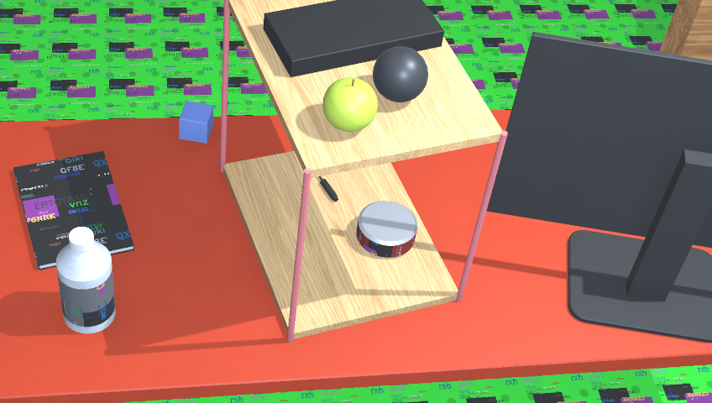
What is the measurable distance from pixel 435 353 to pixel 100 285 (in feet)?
1.48

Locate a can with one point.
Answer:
[386,229]

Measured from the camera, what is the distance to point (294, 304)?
4.879 ft

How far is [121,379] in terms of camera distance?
148.3 cm

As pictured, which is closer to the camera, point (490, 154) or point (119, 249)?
point (119, 249)

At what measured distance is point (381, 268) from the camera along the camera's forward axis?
5.365 feet

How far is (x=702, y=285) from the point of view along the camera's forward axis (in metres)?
1.68

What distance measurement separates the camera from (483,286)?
1648mm

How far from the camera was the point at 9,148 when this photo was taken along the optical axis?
1.74m

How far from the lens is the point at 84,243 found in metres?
1.43

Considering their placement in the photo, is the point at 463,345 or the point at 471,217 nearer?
the point at 463,345

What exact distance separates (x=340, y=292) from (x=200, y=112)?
1.244 feet

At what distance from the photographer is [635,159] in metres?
1.50

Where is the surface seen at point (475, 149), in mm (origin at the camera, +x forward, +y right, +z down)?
(1837, 189, -82)

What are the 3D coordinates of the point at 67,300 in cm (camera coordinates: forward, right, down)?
(148.3, -36.8, 12.7)

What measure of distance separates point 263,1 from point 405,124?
28.0 centimetres

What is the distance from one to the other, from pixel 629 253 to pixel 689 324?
0.14 meters

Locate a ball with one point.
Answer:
(400, 74)
